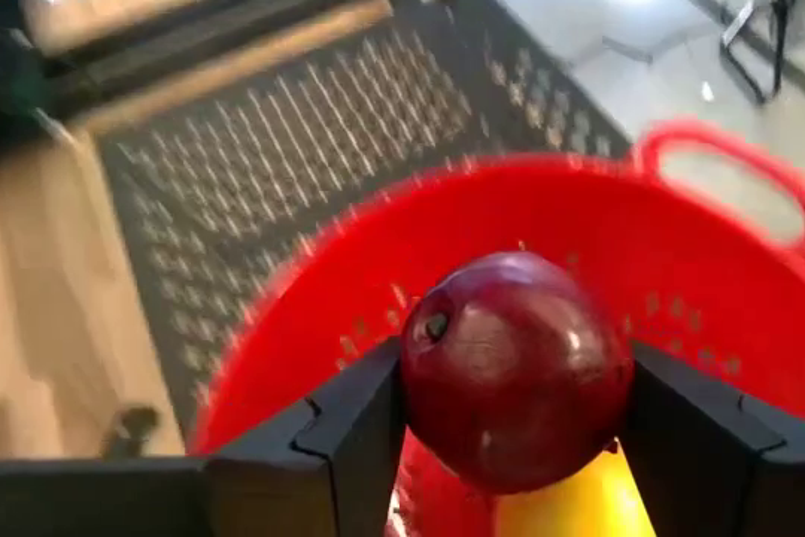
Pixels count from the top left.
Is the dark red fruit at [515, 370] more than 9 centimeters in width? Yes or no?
No

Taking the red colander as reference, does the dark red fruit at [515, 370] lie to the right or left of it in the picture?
left

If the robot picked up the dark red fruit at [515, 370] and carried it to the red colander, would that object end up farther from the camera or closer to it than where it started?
farther

